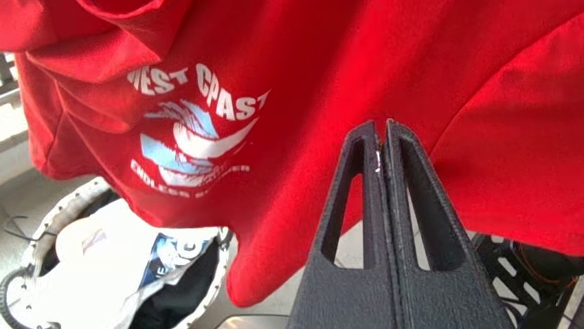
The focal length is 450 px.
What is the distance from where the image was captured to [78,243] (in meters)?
0.88

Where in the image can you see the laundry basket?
(62, 221)

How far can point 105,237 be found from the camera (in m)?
0.89

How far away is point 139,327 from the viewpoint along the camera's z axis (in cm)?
87.9

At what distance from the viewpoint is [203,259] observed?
0.92m

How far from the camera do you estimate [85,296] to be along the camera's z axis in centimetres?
84.8
